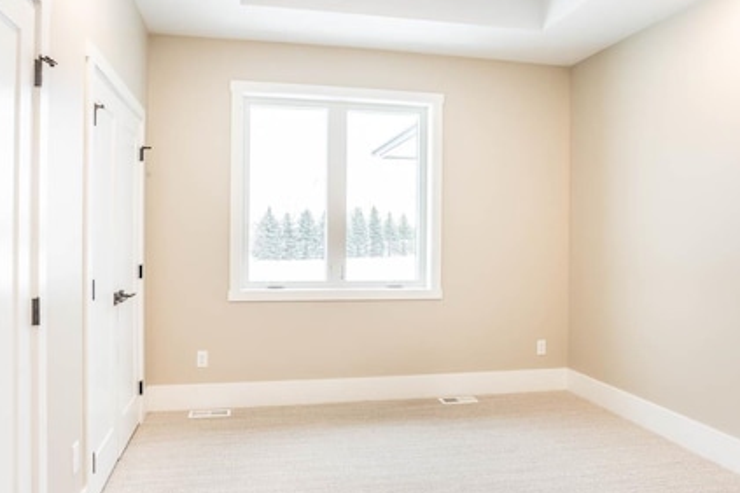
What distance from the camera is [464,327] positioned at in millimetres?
4269

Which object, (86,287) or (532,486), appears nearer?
(86,287)

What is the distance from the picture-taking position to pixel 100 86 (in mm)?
2459

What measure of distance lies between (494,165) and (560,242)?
0.88 meters

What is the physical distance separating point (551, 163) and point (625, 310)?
135cm

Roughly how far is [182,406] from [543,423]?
2565mm

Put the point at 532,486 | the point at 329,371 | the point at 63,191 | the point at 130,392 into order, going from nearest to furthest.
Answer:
the point at 63,191
the point at 532,486
the point at 130,392
the point at 329,371

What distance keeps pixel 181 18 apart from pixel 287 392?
2.78m

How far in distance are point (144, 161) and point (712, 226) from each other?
370cm

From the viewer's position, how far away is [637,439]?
11.1 ft

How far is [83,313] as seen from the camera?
2210 mm

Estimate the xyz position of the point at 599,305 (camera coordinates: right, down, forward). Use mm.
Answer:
(1785, 454, 4117)

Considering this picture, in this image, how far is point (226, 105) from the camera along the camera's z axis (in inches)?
150

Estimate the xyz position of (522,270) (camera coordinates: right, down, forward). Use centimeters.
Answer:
(127, 19, 439)

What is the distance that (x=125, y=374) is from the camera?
3.14 metres

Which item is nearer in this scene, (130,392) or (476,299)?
(130,392)

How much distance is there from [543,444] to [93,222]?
2.87 metres

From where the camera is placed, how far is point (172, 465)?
9.44 feet

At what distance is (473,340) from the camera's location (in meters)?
4.29

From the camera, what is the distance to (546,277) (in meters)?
4.44

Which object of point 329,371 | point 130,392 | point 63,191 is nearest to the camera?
point 63,191

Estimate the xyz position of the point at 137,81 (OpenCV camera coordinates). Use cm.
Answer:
(-152, -108, 329)

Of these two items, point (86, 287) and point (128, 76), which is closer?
point (86, 287)
